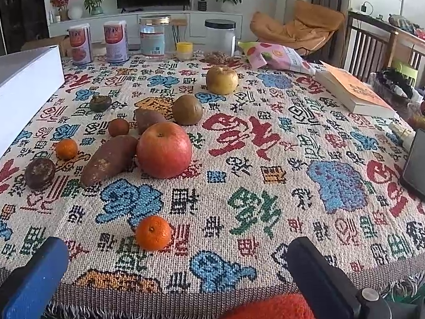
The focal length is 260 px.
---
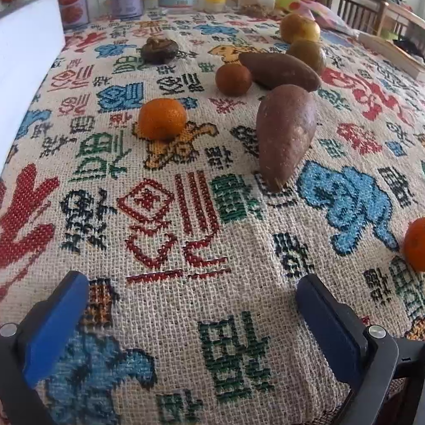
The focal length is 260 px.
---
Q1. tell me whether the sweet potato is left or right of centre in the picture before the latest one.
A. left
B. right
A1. A

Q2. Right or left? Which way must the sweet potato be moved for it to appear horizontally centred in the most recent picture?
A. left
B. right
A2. A

